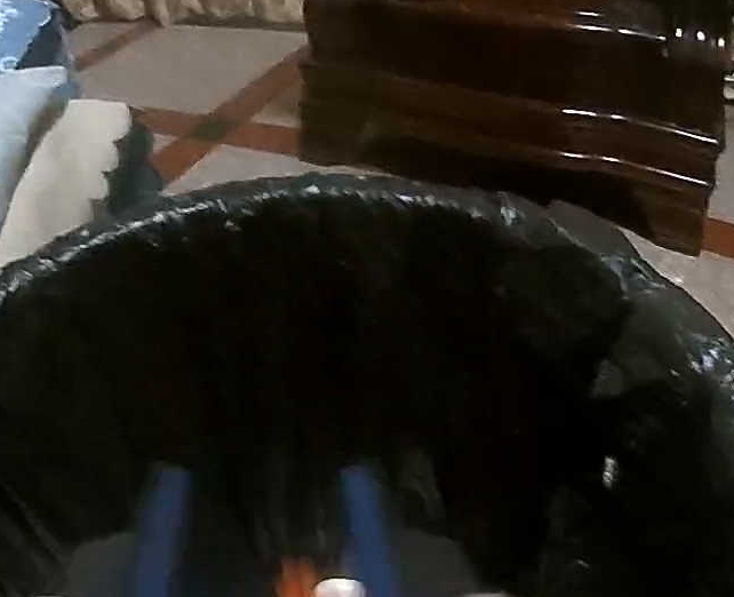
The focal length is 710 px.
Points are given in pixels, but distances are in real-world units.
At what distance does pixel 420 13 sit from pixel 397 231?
3.077 ft

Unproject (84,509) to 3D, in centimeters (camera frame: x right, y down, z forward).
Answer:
(-13.7, 10.5, 31.4)

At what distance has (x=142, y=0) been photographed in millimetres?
2272

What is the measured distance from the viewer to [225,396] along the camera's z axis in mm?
365

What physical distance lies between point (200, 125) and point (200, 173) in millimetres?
239

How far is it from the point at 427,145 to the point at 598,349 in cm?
112.1

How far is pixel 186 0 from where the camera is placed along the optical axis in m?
2.22

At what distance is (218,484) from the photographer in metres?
0.39

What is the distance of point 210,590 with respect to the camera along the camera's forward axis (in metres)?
0.39

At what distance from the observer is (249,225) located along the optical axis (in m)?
0.33

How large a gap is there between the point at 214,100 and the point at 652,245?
3.678ft

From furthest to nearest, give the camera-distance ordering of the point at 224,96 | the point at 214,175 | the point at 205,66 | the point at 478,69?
1. the point at 205,66
2. the point at 224,96
3. the point at 214,175
4. the point at 478,69

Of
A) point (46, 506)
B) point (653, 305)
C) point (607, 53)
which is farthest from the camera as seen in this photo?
point (607, 53)

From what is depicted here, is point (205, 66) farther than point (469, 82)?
Yes

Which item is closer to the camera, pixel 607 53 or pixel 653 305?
pixel 653 305

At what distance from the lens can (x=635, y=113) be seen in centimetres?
108.0

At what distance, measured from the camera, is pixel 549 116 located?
1140mm

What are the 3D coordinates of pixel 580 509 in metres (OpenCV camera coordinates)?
(0.094, 0.090, 0.285)

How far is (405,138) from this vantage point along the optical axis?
135.2 cm

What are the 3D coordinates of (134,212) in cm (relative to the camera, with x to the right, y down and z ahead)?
(-11.0, -4.2, 32.0)

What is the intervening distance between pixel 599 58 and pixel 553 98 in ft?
0.36

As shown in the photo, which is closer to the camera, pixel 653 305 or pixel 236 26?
pixel 653 305

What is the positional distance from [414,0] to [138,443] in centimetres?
101.3
